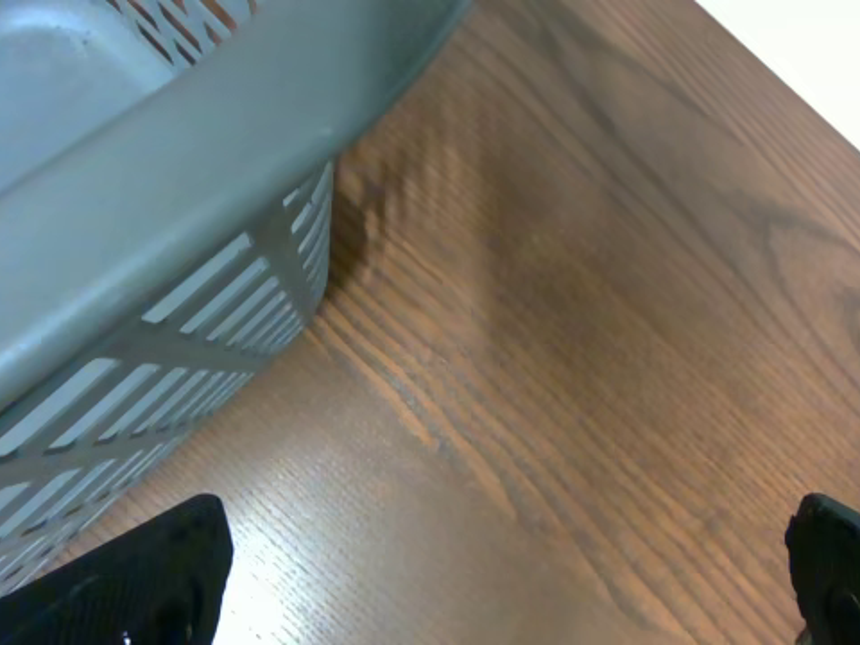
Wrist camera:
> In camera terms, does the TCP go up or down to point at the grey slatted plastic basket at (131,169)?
up
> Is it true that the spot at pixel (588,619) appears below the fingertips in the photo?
yes
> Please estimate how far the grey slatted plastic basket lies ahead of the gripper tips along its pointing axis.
about 0.011 m
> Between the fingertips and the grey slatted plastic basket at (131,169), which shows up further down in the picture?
the fingertips
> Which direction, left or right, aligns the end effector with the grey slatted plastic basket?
left
